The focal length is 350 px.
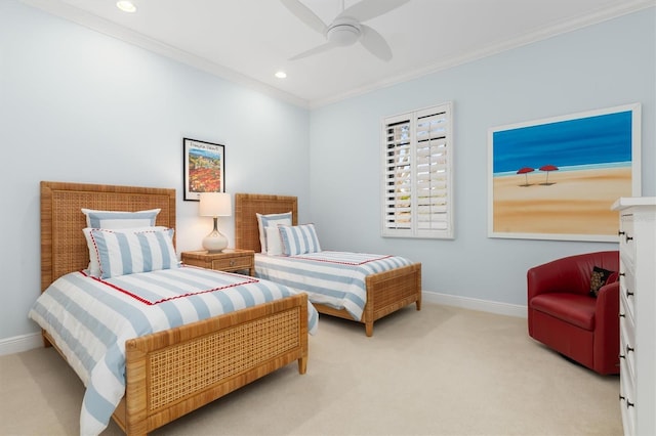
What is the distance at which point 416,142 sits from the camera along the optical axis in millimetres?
4441

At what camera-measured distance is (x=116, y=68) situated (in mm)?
3422

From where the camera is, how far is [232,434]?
1.81m

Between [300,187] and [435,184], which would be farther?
[300,187]

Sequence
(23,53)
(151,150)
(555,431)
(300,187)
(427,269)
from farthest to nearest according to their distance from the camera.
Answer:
(300,187)
(427,269)
(151,150)
(23,53)
(555,431)

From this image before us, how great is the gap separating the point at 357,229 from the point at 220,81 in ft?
8.89

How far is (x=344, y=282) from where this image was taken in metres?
3.33

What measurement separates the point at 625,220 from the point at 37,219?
406 cm

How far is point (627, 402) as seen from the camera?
4.80 ft

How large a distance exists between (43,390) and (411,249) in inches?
150

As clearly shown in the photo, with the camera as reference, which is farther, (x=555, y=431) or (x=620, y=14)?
(x=620, y=14)

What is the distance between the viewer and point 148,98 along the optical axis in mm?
3674

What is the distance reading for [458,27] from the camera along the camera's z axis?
3.44m

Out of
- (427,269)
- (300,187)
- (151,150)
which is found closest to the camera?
(151,150)

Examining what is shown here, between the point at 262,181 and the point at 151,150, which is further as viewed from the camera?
the point at 262,181

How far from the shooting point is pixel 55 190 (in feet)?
9.89

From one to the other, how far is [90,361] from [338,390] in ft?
4.61

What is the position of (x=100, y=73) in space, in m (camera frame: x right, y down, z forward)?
(-2.17, -1.39, 3.32)

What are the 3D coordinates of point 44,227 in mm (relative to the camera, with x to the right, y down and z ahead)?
(-2426, 83, 2965)

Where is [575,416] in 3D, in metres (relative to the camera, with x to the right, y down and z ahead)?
(1.39, 1.11, 1.94)

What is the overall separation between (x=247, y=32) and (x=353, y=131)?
210 centimetres

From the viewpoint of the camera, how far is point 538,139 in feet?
11.7

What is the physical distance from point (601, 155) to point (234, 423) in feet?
12.2
